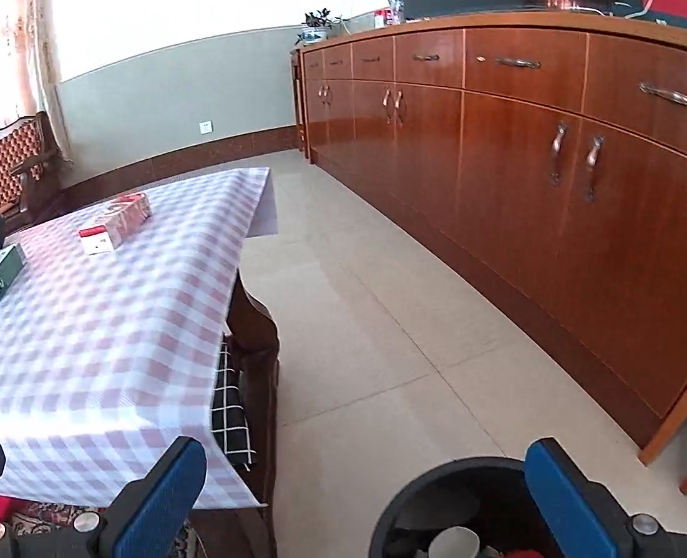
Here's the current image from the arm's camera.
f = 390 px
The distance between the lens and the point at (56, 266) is 40.7 cm.
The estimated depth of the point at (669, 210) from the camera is 44.9 cm.
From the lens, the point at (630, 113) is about 46.9 cm away.
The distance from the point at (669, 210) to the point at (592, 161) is 17.2 cm.
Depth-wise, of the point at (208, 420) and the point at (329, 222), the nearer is the point at (208, 420).
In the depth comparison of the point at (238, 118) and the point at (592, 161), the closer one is the point at (592, 161).
